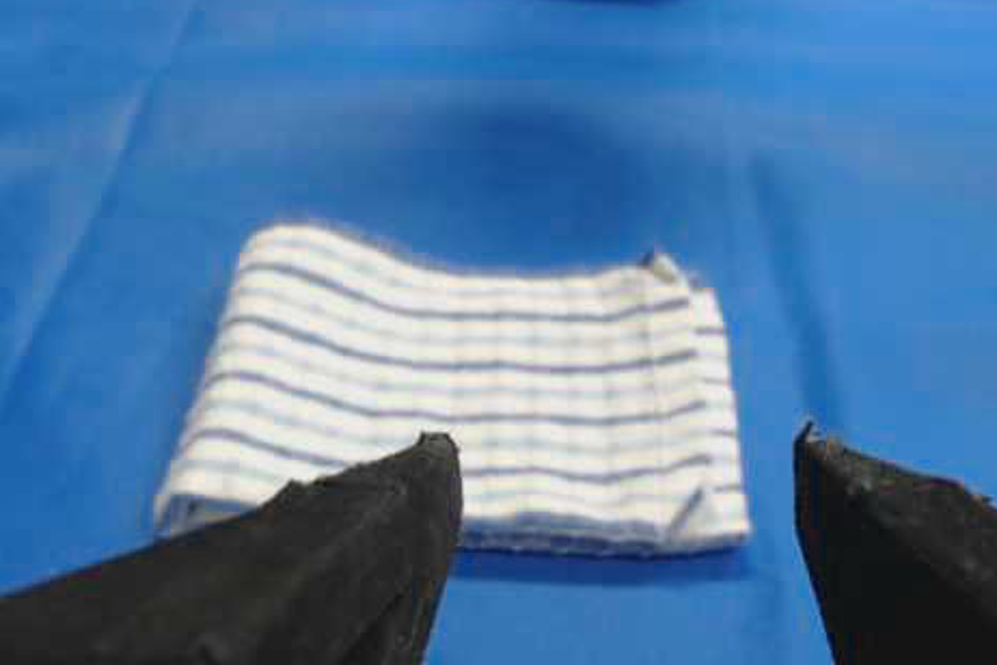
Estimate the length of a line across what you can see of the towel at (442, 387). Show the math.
True size ≈ 18.2 cm
Endpoints: (201, 377), (735, 401)
Size in pixels = √((735 − 201)² + (401 − 377)²) = 535 px
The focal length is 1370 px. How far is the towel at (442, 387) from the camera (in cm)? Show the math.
Depth = focal length × true size ÷ size in pixels = 1370 × 18.2 ÷ 535 = 46.6 cm
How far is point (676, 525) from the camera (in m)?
0.427
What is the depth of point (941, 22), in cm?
71.9
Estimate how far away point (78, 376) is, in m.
0.484
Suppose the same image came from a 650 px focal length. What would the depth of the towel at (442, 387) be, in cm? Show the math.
Depth = focal length × true size ÷ size in pixels = 650 × 18.2 ÷ 535 = 22.1 cm
